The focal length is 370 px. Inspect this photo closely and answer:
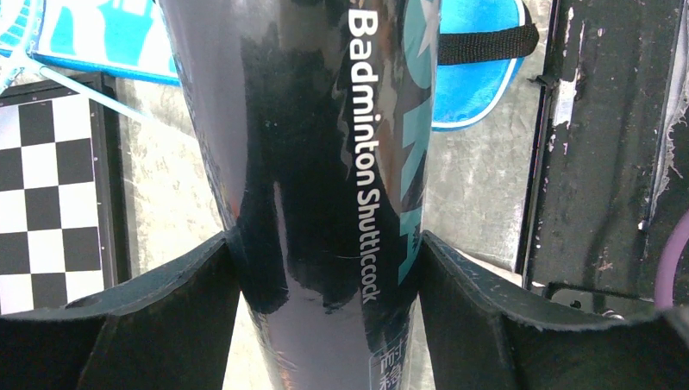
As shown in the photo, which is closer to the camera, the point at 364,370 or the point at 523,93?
the point at 364,370

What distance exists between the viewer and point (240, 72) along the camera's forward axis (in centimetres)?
7.2

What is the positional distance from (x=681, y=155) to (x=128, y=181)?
0.398 meters

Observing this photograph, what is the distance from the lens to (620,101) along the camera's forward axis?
0.231 meters

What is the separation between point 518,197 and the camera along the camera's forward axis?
24.6 cm

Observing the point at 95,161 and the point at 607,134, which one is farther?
the point at 95,161

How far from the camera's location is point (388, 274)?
0.355ft

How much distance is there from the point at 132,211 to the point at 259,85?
0.292 m

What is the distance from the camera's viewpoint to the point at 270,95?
74 millimetres

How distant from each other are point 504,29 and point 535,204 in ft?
0.371

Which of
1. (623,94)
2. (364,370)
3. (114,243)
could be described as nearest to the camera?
(364,370)

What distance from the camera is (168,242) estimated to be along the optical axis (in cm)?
30.8

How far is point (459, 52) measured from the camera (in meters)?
0.232

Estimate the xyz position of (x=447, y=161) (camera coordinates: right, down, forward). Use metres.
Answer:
(0.072, -0.023, 0.256)

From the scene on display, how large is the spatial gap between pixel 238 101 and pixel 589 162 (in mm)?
240

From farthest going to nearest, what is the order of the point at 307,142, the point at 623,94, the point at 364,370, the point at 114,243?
1. the point at 114,243
2. the point at 623,94
3. the point at 364,370
4. the point at 307,142

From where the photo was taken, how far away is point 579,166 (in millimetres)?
237

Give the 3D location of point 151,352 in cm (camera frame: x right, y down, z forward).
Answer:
(-4.0, 3.3, 7.8)

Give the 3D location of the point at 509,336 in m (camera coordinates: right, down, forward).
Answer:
(0.030, 0.026, 0.067)

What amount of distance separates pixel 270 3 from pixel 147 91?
0.292 meters

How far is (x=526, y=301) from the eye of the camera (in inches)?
3.15

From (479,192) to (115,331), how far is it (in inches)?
9.06

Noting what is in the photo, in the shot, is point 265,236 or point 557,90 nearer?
point 265,236
